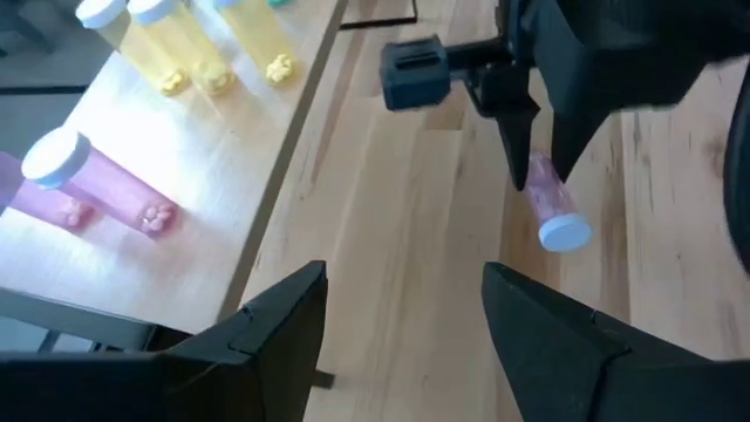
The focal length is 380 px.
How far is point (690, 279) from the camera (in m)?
0.254
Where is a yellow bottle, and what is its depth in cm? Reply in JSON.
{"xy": [168, 21], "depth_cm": 20.0}
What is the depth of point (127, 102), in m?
0.268
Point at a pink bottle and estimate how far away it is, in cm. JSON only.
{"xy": [66, 164], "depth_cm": 15.0}
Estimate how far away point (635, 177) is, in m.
0.294
